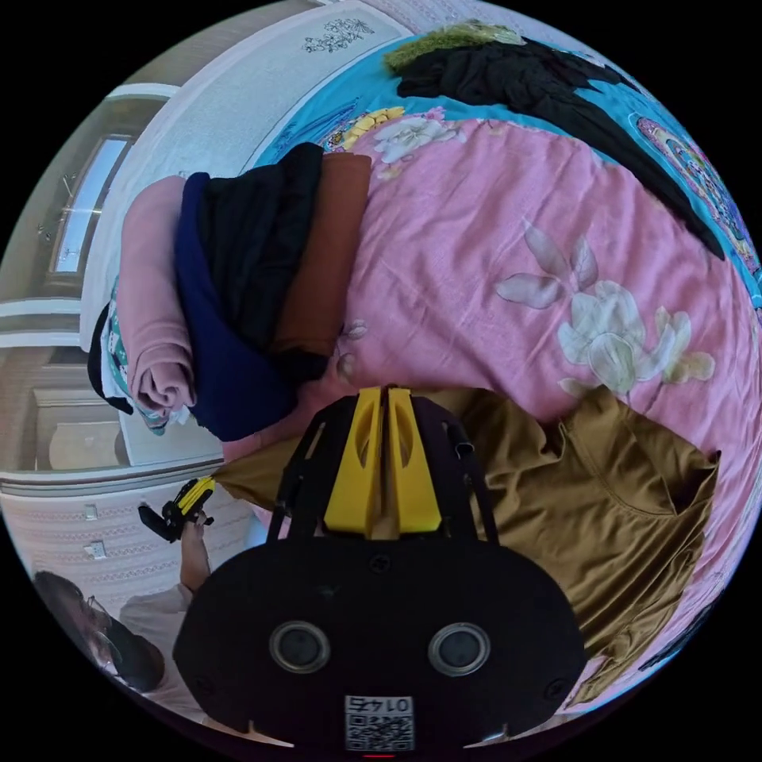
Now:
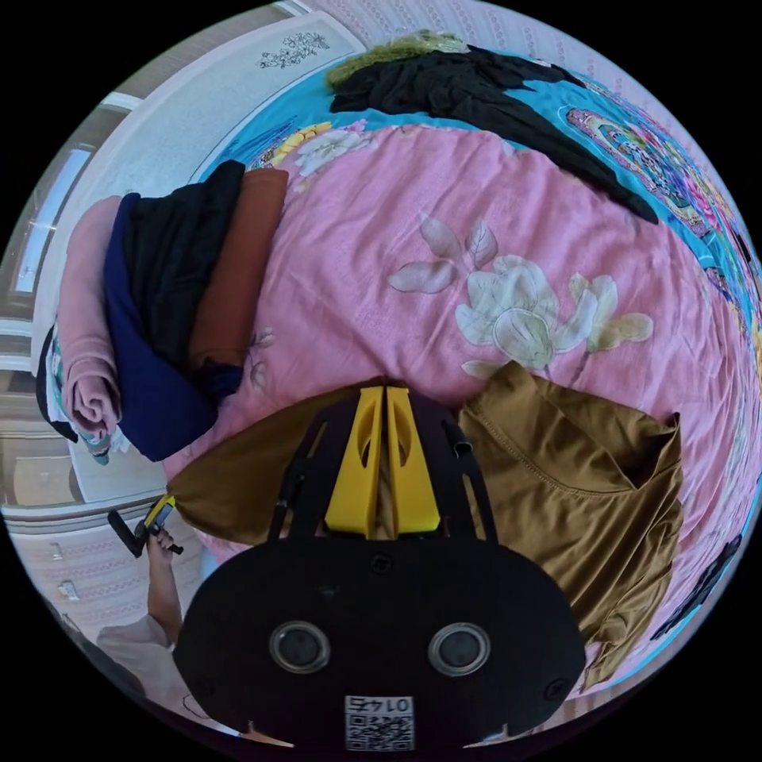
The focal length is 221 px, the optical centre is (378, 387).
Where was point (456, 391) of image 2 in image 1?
[551, 406]
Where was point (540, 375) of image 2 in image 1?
[622, 400]
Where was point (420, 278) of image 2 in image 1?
[528, 291]
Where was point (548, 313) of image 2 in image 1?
[635, 342]
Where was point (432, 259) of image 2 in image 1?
[539, 273]
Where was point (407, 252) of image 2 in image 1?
[514, 262]
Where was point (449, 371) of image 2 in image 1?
[547, 386]
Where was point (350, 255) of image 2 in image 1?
[453, 255]
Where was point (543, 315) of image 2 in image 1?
[631, 343]
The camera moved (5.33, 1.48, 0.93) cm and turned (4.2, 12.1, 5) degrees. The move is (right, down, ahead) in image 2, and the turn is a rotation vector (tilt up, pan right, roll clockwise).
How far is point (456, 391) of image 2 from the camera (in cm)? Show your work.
In image 1: (551, 406)
Lens distortion: too large to triangulate
Depth by eye ≈ 18.7 cm
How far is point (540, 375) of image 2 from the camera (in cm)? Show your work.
In image 1: (622, 400)
Lens distortion: too large to triangulate
Depth by eye ≈ 16.0 cm
